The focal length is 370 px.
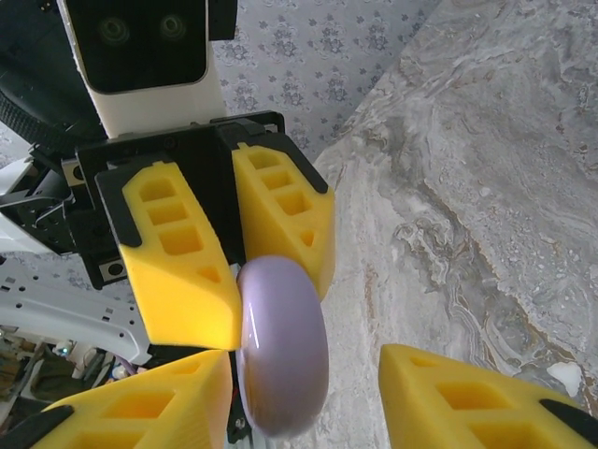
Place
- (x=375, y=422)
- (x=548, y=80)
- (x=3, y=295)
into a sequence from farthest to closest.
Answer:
1. (x=3, y=295)
2. (x=548, y=80)
3. (x=375, y=422)

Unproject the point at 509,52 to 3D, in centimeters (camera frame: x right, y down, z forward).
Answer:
(24.7, -20.2, 42.5)

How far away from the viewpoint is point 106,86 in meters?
0.122

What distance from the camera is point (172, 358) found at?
46.7 cm

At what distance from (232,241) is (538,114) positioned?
1.133 feet

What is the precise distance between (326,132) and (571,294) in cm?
54.4

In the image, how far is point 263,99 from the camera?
0.672 meters

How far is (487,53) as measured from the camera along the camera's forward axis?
1.493 feet

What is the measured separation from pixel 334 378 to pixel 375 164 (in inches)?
11.75

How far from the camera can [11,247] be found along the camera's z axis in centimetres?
26.5

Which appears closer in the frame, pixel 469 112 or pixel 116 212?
pixel 116 212

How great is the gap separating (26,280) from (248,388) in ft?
1.476

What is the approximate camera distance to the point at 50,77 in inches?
7.07

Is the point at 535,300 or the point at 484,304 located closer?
the point at 535,300

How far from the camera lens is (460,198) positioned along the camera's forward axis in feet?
1.253

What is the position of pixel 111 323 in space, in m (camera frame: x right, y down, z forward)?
(-0.234, 0.122, 0.450)

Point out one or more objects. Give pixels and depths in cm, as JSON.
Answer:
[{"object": "lilac case", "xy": [283, 346], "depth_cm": 8.4}]

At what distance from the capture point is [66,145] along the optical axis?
186 mm
